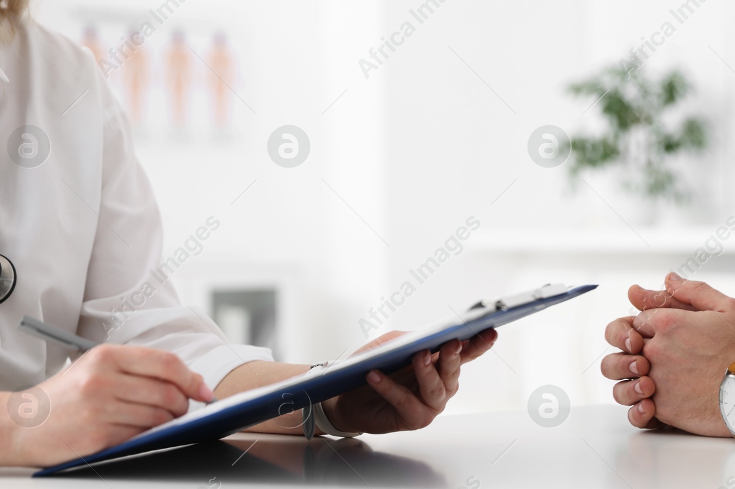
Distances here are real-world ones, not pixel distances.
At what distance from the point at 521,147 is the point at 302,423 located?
3.18m

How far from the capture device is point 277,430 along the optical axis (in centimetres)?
88

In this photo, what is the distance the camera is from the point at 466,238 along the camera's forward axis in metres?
3.76

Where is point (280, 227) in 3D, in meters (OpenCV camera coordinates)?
(-0.42, -0.08, 4.30)

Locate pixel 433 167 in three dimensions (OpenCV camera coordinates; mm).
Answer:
(286, -334, 3809)

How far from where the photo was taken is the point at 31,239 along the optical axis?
3.54 feet

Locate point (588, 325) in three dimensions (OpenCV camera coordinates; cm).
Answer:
(74, 27, 292)

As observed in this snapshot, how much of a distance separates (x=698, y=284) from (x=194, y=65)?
3.53 m

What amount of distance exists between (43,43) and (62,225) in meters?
0.27

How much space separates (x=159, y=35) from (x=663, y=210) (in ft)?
7.69

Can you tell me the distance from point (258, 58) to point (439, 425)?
3.61 metres

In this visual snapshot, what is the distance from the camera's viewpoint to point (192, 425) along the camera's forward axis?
0.61 metres

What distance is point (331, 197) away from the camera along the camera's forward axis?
4362 mm

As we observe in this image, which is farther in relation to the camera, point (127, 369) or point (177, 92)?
point (177, 92)

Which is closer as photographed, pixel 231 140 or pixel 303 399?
pixel 303 399

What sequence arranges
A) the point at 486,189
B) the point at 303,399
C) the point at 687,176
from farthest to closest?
the point at 486,189
the point at 687,176
the point at 303,399

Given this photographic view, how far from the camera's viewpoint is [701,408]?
0.82 m

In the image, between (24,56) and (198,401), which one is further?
(24,56)

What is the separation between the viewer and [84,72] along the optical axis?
122cm

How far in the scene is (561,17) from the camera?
3.93 metres

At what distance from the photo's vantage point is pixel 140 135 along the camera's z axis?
403 centimetres

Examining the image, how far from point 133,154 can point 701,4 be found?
239 cm

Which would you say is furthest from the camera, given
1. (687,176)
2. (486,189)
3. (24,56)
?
(486,189)
